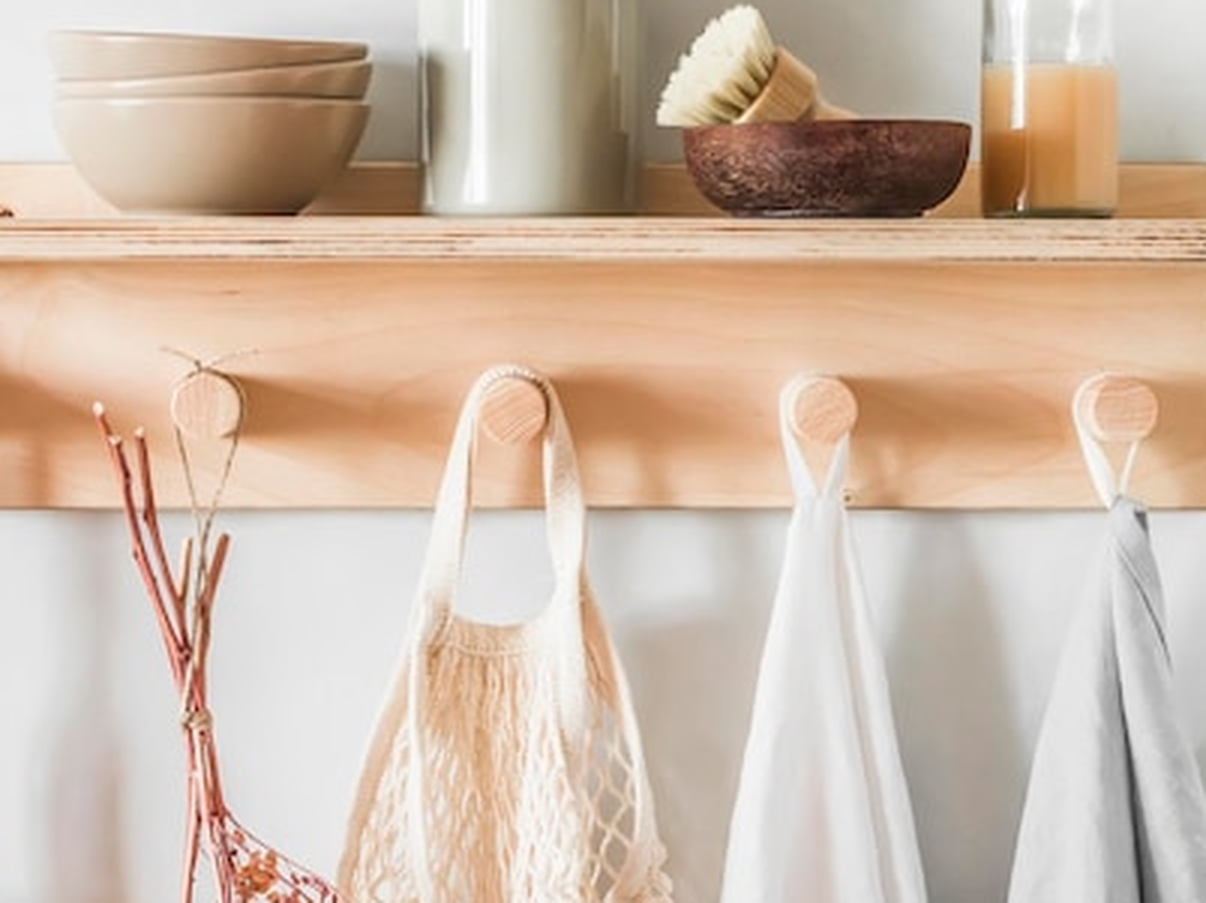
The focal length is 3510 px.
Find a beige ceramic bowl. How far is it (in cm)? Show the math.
Location: (235, 82)
Edge pixels: (58, 91), (367, 79)
Apparent size = √((367 − 58)² + (91 − 79)²) = 309 px
Actual size ≈ 13.5 cm
Depth = focal length × actual size / apparent size = 3510 × 13.5 / 309 = 153.3 cm
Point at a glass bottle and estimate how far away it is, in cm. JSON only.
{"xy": [1051, 31], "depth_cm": 158.1}
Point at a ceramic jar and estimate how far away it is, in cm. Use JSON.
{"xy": [532, 55], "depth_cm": 154.7}
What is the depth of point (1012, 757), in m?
1.68
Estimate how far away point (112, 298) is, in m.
1.63
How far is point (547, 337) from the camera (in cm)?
163.2
